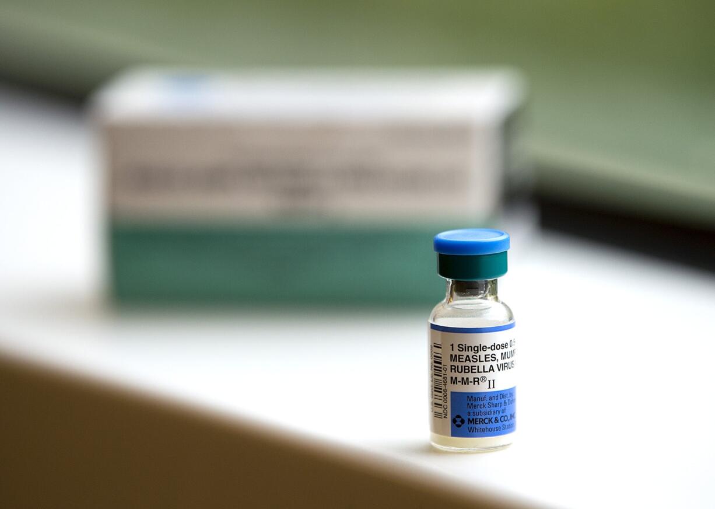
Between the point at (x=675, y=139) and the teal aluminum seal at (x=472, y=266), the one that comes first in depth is the teal aluminum seal at (x=472, y=266).
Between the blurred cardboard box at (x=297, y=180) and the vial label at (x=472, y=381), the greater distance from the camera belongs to the blurred cardboard box.
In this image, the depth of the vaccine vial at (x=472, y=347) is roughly 28cm.
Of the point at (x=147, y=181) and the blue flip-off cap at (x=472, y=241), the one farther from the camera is the point at (x=147, y=181).
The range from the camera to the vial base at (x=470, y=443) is 28cm.
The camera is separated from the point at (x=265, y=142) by 38cm.
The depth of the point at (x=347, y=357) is 35cm.
